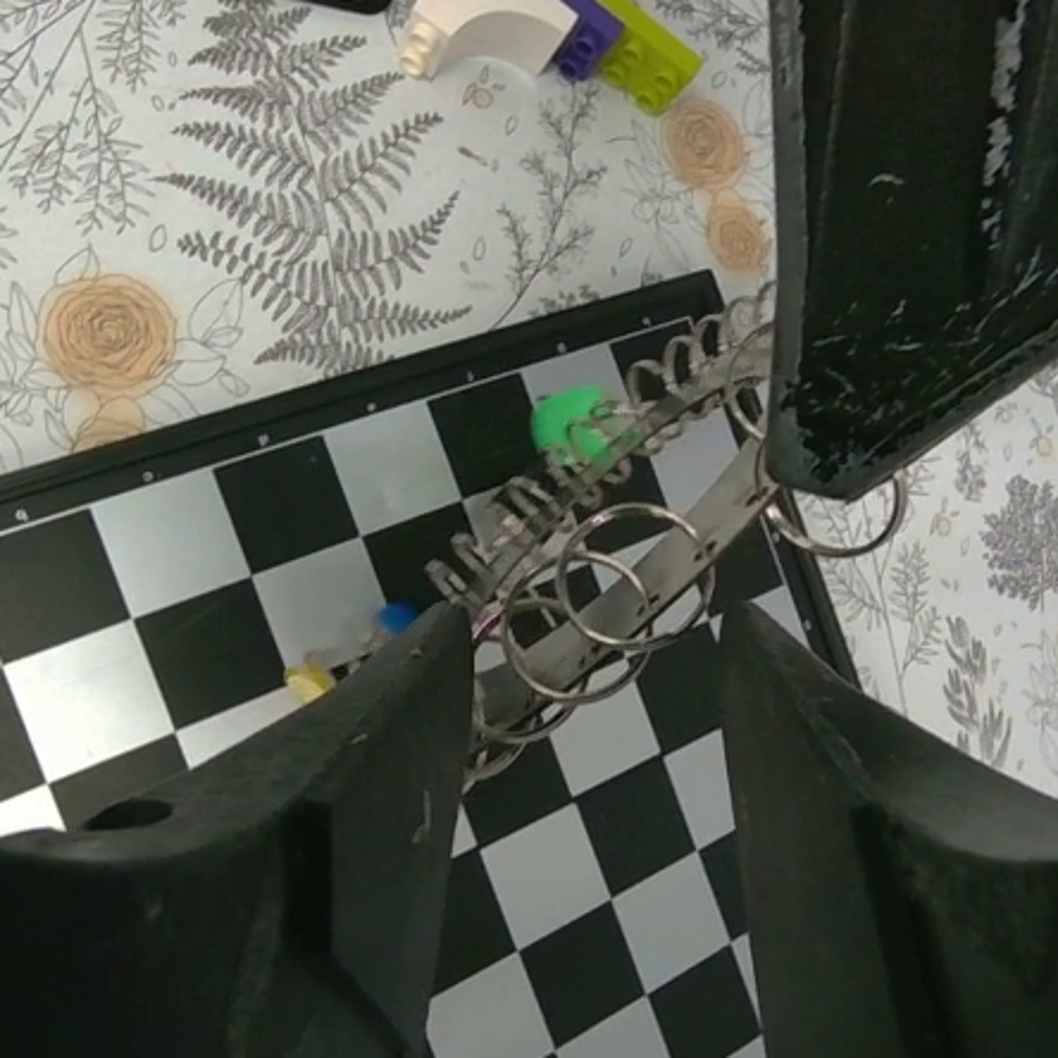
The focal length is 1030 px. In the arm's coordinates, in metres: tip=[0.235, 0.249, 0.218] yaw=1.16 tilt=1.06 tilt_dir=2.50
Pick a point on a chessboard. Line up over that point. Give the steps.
Chessboard: at (29, 639)
Spot straight below the gripper: (352, 636)
Gap right in the picture ≈ -0.094 m
Gap up in the picture ≈ -0.002 m
Picture right, in the arm's axes = (cos(yaw), sin(yaw)) = (cos(1.16), sin(1.16)) = (0.399, 0.917)
Picture up, in the arm's axes = (-sin(yaw), cos(yaw)) = (-0.917, 0.399)
Move = gap right · picture right + gap up · picture up = -0.094 · (0.399, 0.917) + (-0.002) · (-0.917, 0.399) = (-0.036, -0.087) m
Goal = tip + move = (0.235, 0.249) + (-0.036, -0.087) = (0.199, 0.162) m
Distance to move = √((-0.036)² + (-0.087)²) = 0.094 m
Lined up before the move (within 0.02 m)? 0.094 ≥ 0.02, so no
